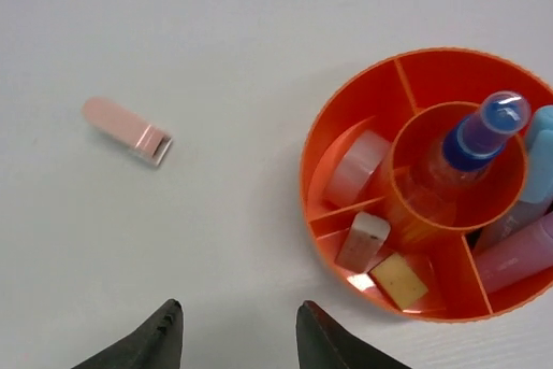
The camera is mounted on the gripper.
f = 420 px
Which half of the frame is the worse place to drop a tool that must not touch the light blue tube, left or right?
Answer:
right
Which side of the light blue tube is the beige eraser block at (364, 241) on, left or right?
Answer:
left
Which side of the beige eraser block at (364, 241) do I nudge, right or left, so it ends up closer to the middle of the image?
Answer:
right
